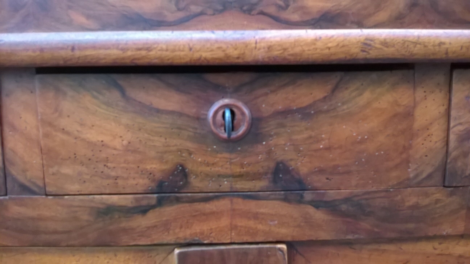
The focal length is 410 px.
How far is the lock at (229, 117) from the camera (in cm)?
34.3
